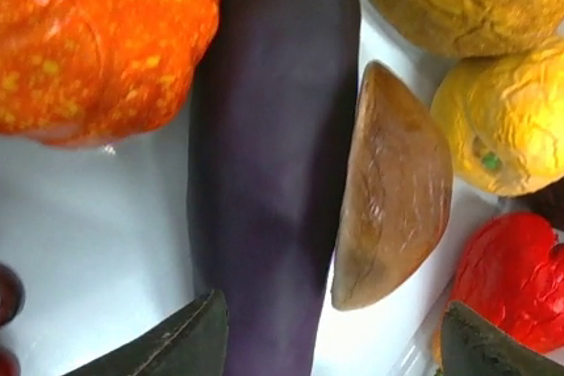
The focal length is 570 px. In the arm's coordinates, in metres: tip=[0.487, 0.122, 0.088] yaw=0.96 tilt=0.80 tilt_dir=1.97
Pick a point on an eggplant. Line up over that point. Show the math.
Eggplant: pixel (272, 105)
Where the gripper would land: (291, 287)
Offset right in the image ≈ -0.004 m
Offset up in the image ≈ 0.053 m
Image right, in the arm's axes = (cos(yaw), sin(yaw)) = (cos(0.96), sin(0.96)) = (0.574, 0.819)
Image up, in the arm's axes = (-sin(yaw), cos(yaw)) = (-0.819, 0.574)
Move = offset right · image right + offset up · image up = -0.004 · (0.574, 0.819) + 0.053 · (-0.819, 0.574) = (-0.046, 0.027) m
New position = tip + move = (0.487, 0.122) + (-0.046, 0.027) = (0.441, 0.149) m
Length of the move = √((-0.046)² + 0.027²) = 0.053 m
Lined up already (within 0.02 m)? 0.053 ≥ 0.02, so no
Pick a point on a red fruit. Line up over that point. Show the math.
Red fruit: pixel (527, 283)
Where the gripper would land: (291, 287)
Offset right in the image ≈ 0.094 m
Offset up in the image ≈ -0.011 m
Image right, in the arm's axes = (cos(yaw), sin(yaw)) = (cos(0.96), sin(0.96)) = (0.574, 0.819)
Image up, in the arm's axes = (-sin(yaw), cos(yaw)) = (-0.819, 0.574)
Move = offset right · image right + offset up · image up = 0.094 · (0.574, 0.819) + (-0.011) · (-0.819, 0.574) = (0.063, 0.071) m
New position = tip + move = (0.487, 0.122) + (0.063, 0.071) = (0.550, 0.193) m
Length of the move = √(0.063² + 0.071²) = 0.095 m
Lined up already (within 0.02 m)? 0.095 ≥ 0.02, so no
